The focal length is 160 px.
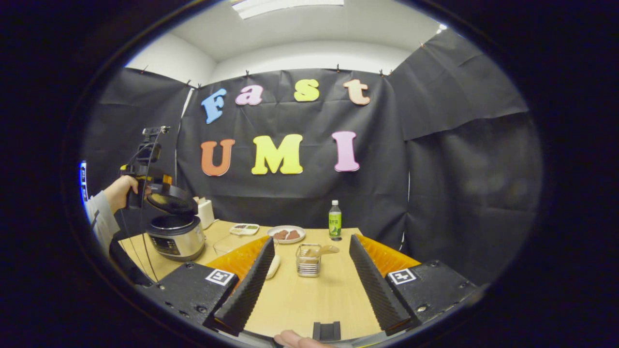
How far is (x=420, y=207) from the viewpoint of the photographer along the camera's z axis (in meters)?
0.808

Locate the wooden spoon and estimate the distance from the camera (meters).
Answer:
(324,250), 0.361 meters

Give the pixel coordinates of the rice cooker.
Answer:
[175,237]

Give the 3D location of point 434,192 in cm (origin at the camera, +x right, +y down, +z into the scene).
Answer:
(74.4, 10.1, 70.2)

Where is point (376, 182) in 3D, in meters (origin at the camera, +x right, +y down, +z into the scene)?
(0.455, 0.041, 0.993)

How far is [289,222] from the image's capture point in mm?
1024

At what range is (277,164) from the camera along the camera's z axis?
105.5cm

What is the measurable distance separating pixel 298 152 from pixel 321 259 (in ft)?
2.553

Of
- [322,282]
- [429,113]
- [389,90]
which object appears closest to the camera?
[322,282]

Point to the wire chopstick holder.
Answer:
(308,261)

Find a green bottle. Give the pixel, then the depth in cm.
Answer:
[334,220], 73.5 cm

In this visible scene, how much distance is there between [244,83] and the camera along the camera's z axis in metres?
1.044

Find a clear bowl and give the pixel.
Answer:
[225, 244]

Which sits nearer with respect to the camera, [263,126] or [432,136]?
[432,136]

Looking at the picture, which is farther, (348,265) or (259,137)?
(259,137)

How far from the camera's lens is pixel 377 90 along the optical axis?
1009 mm

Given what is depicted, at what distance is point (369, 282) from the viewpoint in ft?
0.266

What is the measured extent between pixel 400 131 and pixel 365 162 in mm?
413

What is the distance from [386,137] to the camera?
997 millimetres

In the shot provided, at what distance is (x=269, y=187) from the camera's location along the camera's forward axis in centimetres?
103.9

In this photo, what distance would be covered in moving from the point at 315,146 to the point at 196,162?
0.961 metres

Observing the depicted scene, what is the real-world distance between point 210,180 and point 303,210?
760 millimetres
